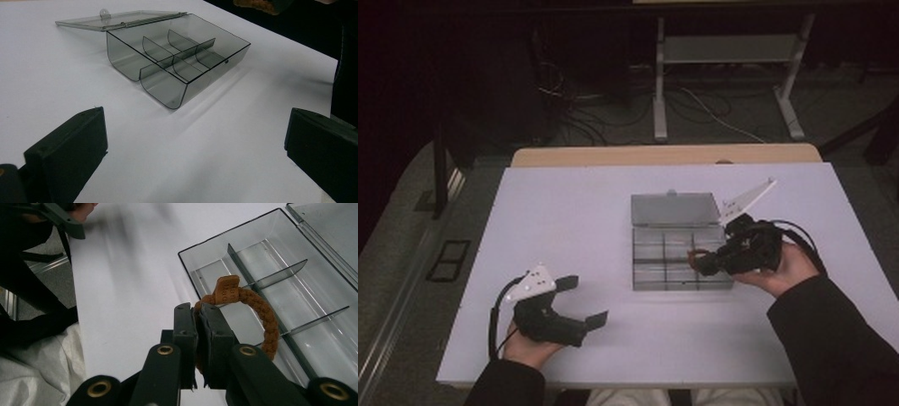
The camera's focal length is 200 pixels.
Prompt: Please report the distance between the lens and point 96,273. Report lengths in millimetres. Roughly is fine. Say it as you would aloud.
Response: two hundred ninety-two millimetres

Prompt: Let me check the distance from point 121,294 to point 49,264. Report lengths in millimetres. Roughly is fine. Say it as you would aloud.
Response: one thousand three hundred seventy millimetres

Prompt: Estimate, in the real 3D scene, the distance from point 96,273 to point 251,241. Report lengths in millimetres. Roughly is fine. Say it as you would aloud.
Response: two hundred twenty-two millimetres

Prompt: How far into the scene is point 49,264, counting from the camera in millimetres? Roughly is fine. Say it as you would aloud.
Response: one thousand three hundred thirty-three millimetres

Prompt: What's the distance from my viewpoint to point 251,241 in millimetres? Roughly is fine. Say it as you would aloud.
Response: two hundred forty-eight millimetres

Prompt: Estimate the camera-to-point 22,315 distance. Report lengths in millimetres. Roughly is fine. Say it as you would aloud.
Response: one thousand three hundred eleven millimetres

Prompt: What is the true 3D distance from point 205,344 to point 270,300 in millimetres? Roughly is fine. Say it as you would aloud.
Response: one hundred sixty-nine millimetres

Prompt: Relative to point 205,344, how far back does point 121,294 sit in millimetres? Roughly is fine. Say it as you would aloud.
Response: one hundred eighty-eight millimetres

